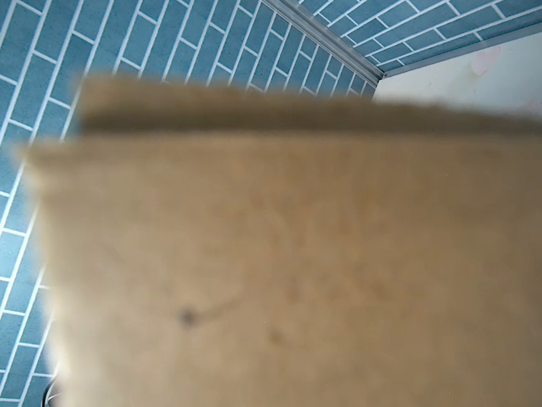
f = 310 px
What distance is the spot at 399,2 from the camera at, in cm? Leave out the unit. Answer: 58.5
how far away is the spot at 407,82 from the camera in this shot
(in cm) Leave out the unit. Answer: 69.0
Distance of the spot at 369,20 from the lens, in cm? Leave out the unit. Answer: 67.7
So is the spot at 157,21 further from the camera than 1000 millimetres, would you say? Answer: no
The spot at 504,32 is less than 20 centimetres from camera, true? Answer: no
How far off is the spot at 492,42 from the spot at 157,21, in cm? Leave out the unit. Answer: 65.1
